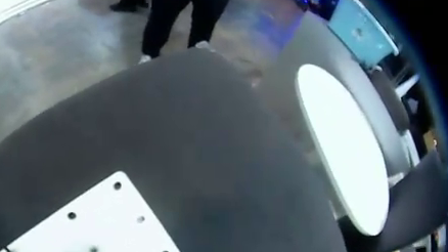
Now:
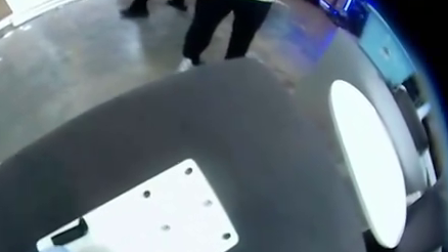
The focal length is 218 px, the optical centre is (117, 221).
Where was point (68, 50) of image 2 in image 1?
[28, 57]
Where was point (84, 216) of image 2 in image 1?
[10, 245]
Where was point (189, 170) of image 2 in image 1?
[118, 185]
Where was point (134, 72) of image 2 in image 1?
[94, 74]
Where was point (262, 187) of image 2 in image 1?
[209, 194]
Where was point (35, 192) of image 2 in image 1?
out of view
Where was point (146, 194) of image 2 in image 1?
[71, 215]
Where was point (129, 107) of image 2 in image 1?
[57, 119]
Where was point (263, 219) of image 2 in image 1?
[211, 230]
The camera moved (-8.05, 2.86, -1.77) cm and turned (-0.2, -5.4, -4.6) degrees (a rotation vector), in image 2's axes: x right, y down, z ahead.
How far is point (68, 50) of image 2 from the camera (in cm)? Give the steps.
Same point in image 1: (28, 57)
Lens distortion: too large to triangulate
Depth by eye ≈ 131.1 cm
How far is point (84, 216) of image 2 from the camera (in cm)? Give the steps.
Same point in image 1: (10, 245)
Lens distortion: too large to triangulate
Depth by eye ≈ 34.1 cm
